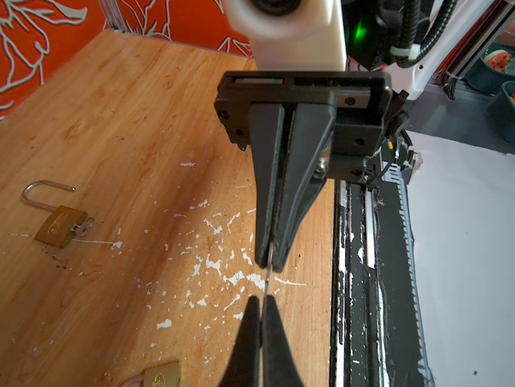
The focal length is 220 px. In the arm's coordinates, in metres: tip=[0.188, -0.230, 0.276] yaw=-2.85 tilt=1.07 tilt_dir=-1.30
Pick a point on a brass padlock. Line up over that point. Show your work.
Brass padlock: at (68, 222)
Spot straight below the gripper: (249, 334)
Offset right in the picture ≈ -0.293 m
Offset up in the picture ≈ 0.142 m
Picture right, in the arm's axes = (cos(yaw), sin(yaw)) = (cos(-2.85), sin(-2.85)) = (-0.958, -0.287)
Picture up, in the arm's axes = (-sin(yaw), cos(yaw)) = (0.287, -0.958)
Move = offset right × picture right + offset up × picture up = -0.293 × (-0.958, -0.287) + 0.142 × (0.287, -0.958) = (0.321, -0.052) m
Target = tip + move = (0.188, -0.230) + (0.321, -0.052) = (0.509, -0.282) m
Length of the move = √(0.321² + (-0.052)²) = 0.325 m
Lined up to begin with (within 0.02 m)? 0.325 ≥ 0.02, so no
